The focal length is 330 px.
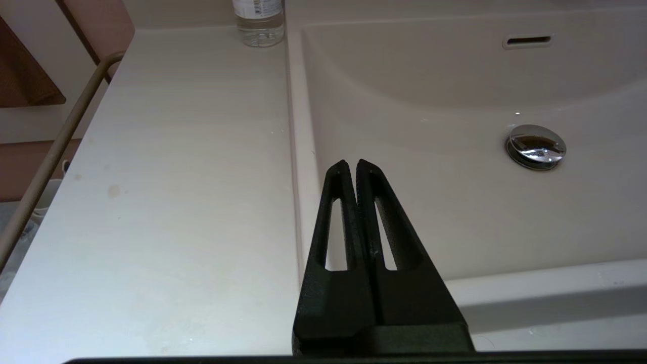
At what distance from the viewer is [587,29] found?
40.3 cm

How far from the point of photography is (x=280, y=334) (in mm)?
244

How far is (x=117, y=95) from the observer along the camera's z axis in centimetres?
43.2

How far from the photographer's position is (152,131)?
1.271ft

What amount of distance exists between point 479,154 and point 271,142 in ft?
0.821

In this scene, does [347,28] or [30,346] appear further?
[347,28]

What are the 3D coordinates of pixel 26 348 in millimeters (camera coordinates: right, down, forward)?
(-221, 120, 241)

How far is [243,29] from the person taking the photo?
0.466 meters

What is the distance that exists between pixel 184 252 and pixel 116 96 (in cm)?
27.3

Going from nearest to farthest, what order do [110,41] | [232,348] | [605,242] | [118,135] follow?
[232,348] → [605,242] → [118,135] → [110,41]

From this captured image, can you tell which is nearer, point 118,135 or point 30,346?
point 30,346

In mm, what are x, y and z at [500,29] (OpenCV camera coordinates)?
(215, -192, 397)

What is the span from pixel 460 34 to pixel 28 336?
0.514 meters

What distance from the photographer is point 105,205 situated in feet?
1.058

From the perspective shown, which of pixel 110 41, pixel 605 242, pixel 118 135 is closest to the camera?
pixel 605 242

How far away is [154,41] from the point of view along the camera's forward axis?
51.4 cm

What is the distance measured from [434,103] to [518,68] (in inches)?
4.42

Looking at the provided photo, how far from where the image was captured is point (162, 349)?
0.239 m

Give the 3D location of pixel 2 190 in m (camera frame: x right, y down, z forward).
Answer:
(-0.720, 0.009, 0.728)

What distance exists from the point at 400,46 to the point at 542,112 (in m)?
0.217

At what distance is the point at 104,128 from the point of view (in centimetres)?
39.2

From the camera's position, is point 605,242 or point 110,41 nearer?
point 605,242

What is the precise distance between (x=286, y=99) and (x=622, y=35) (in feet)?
1.403
